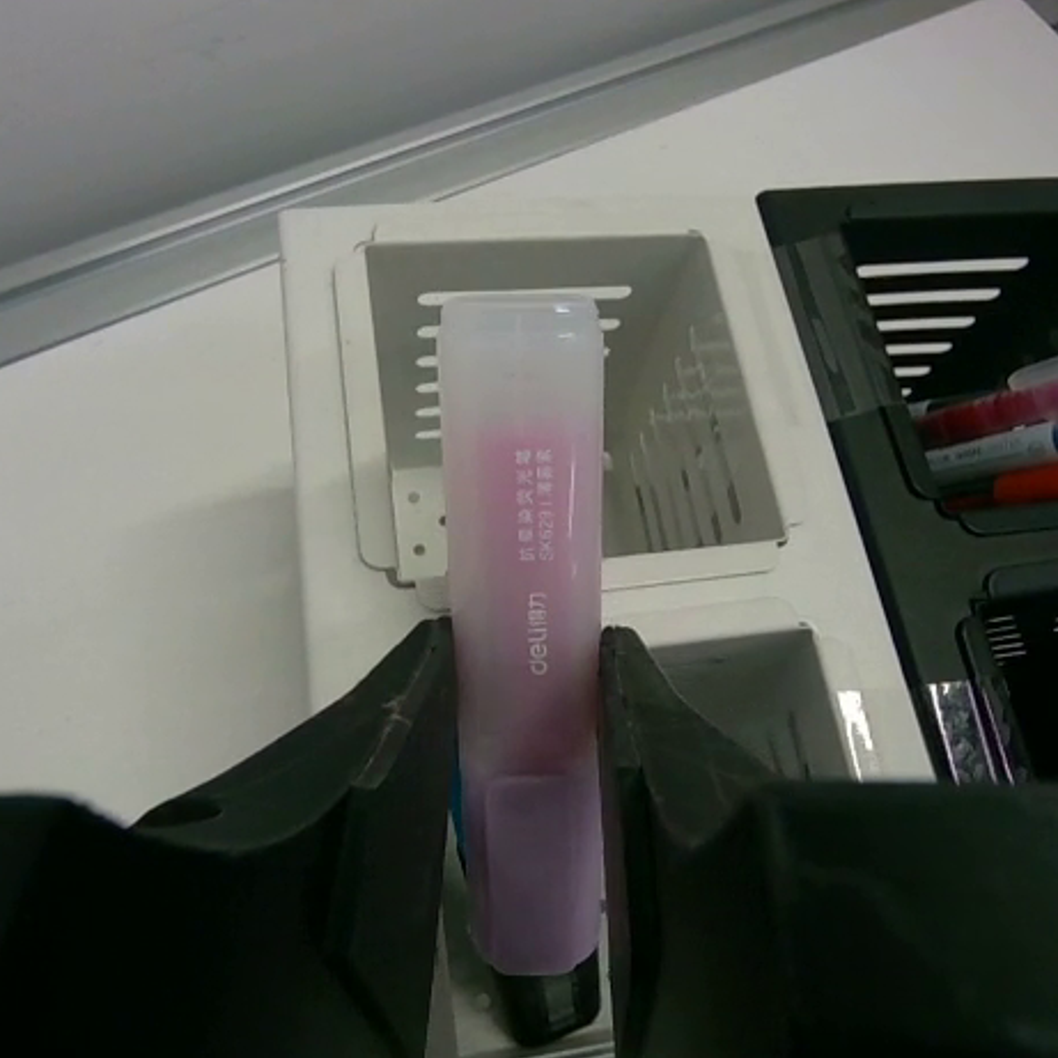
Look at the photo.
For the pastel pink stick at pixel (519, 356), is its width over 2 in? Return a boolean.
false
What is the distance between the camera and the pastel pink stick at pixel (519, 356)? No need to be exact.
~0.12 m
